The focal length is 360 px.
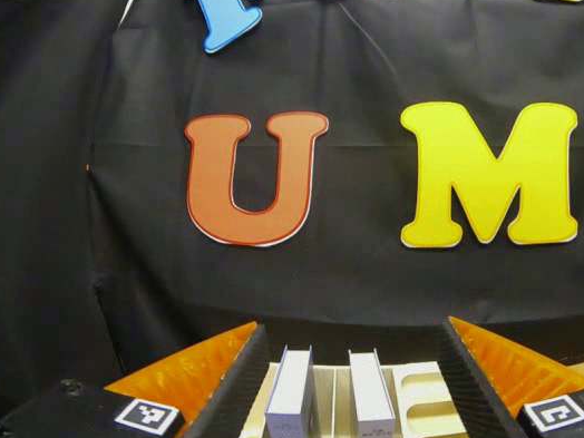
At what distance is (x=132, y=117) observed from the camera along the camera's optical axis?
0.711m

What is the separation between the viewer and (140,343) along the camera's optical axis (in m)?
0.795

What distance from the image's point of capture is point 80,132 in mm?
699

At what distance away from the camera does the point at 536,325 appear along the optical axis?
0.516 metres

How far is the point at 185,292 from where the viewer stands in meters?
0.727

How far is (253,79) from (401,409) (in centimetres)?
67.7

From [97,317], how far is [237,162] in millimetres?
565

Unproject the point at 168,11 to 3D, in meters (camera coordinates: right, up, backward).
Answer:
(-0.342, 0.564, -0.707)

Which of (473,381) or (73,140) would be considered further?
(73,140)

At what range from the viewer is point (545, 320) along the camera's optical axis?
0.508m

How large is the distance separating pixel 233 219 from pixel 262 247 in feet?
0.277

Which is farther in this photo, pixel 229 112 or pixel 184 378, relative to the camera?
pixel 229 112

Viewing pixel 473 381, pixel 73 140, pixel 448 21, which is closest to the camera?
pixel 473 381

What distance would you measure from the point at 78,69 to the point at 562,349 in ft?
4.140

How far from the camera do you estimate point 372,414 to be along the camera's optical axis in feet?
0.874

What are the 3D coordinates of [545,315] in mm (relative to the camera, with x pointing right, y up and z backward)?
(450, -224, -507)

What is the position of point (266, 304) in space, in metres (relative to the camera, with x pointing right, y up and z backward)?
(-0.053, -0.190, -0.672)

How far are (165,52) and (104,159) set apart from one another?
311 mm

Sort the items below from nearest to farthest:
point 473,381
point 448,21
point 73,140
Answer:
point 473,381 → point 448,21 → point 73,140

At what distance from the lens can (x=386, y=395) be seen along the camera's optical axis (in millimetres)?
296

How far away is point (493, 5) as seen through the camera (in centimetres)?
48.3

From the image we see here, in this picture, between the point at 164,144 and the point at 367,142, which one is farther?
the point at 164,144

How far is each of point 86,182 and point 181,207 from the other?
0.879ft
